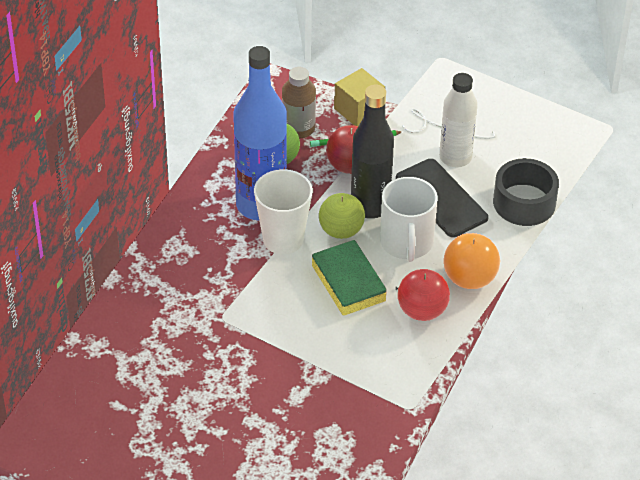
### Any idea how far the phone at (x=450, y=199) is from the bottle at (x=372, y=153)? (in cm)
Around 18 cm.

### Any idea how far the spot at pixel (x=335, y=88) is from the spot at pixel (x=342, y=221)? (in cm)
Around 29 cm.

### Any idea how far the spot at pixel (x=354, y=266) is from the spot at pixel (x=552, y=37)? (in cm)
Around 179 cm.

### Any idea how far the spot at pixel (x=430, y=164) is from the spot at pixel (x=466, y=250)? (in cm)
Around 25 cm.

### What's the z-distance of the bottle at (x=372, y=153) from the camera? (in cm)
Around 279 cm.

